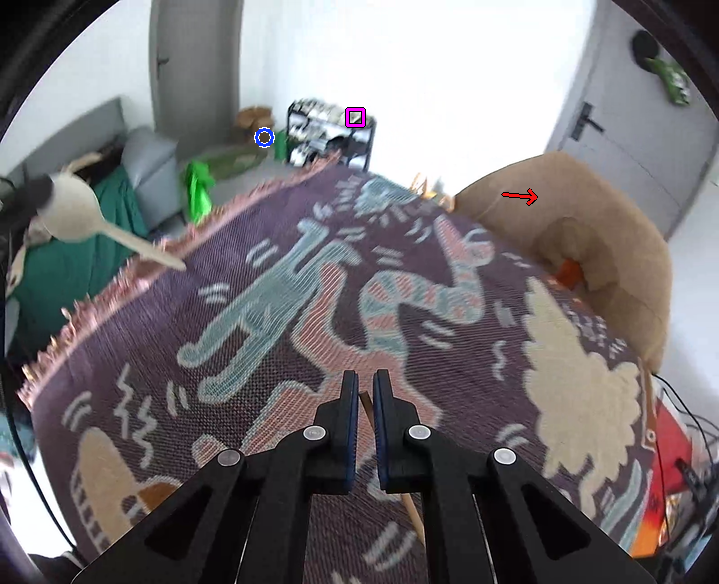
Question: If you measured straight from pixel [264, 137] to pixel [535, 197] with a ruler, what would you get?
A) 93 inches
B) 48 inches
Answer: A) 93 inches

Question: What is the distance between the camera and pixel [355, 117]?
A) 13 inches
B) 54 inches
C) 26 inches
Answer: B) 54 inches

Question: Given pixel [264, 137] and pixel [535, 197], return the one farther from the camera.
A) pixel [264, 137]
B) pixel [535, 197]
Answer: A) pixel [264, 137]

